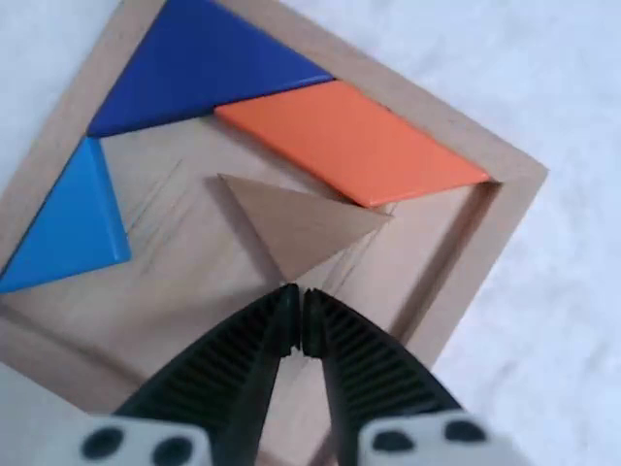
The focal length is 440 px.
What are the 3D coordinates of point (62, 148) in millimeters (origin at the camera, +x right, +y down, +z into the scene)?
(-67, -22, 114)

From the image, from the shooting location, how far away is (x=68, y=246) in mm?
112

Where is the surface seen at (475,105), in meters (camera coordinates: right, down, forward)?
(0.044, -0.036, 0.123)

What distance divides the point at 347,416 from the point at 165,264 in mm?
65

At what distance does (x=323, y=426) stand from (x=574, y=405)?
7.1cm

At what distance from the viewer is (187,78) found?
0.11m

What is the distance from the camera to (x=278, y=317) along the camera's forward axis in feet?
0.36

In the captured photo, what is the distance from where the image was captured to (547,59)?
0.406ft

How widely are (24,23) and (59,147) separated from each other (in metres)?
0.04

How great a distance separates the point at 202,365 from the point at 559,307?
0.10 metres

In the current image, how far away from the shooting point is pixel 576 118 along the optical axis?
0.407 ft

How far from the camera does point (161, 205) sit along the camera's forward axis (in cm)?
11.9

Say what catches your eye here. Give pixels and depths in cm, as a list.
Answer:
- orange parallelogram (349, 140): 11.4 cm
- light blue triangle (73, 219): 11.2 cm
- brown triangle (291, 219): 11.5 cm
- dark blue triangle (200, 67): 11.3 cm

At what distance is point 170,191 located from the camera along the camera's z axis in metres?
0.12

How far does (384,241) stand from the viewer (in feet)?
0.40
